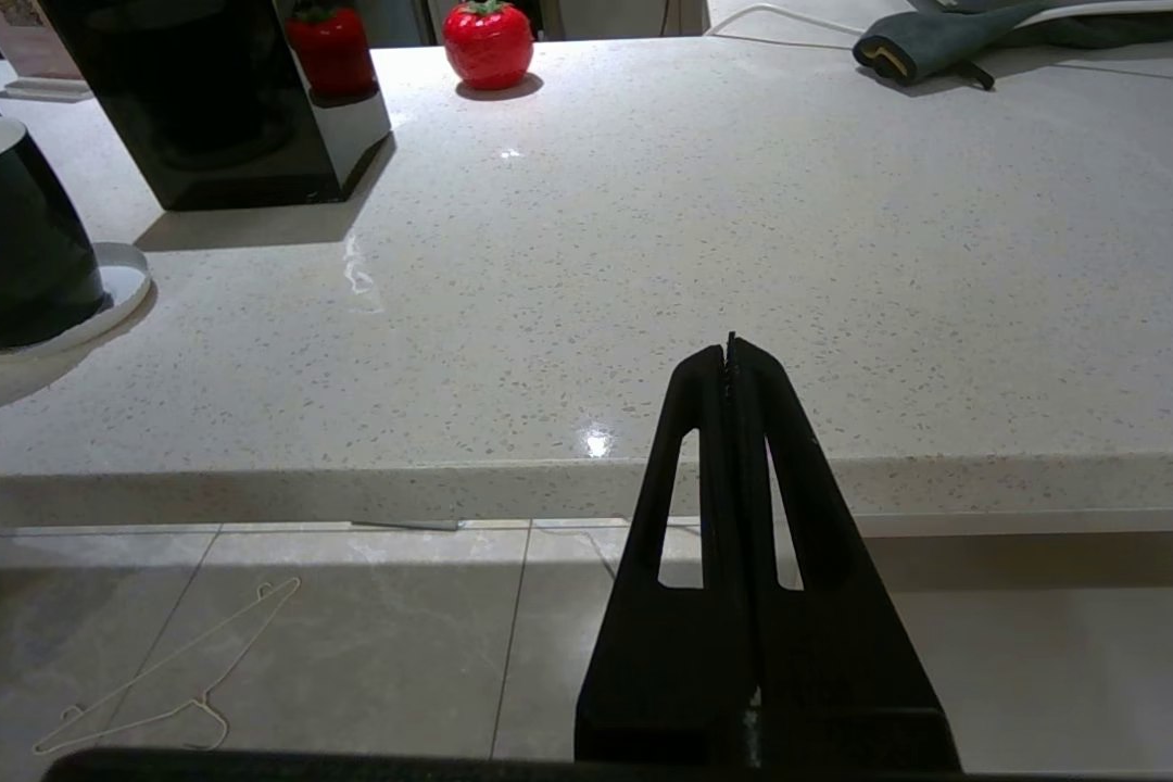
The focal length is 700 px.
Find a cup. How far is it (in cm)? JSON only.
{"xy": [37, 284], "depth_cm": 35.2}
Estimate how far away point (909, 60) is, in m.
0.539
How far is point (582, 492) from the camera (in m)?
0.290
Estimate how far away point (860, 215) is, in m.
0.411
